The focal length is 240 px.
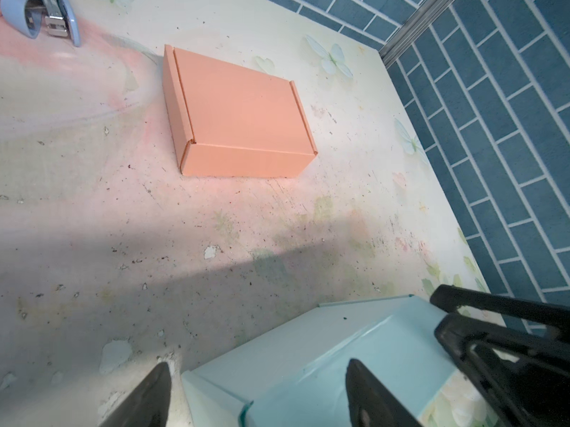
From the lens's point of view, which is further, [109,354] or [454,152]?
[454,152]

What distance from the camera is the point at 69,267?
0.152 metres

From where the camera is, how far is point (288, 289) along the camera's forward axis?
249 mm

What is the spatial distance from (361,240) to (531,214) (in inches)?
16.16

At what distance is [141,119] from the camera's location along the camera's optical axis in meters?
0.228

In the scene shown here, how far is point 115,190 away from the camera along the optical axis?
0.620ft

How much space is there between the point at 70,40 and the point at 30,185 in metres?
0.147

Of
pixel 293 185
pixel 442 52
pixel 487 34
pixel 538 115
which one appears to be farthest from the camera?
pixel 442 52

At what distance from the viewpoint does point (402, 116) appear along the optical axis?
1.966ft

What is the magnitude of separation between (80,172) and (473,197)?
71.6 cm

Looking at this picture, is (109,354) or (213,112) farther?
(213,112)

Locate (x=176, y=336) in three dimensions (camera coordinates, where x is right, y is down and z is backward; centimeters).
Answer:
(-8.6, 9.1, -17.4)

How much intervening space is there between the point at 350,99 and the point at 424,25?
34.7cm

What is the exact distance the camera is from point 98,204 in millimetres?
178

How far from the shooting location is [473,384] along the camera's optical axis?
128 millimetres

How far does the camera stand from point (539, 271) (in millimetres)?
520

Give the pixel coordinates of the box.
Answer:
(312,354)

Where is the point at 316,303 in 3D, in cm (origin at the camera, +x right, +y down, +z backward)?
(3.2, 9.4, -26.4)
